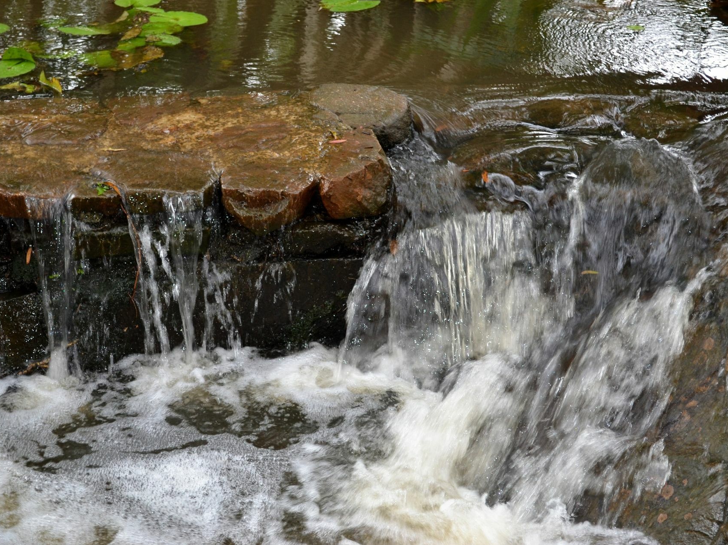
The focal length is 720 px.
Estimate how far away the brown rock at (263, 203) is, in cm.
268.8
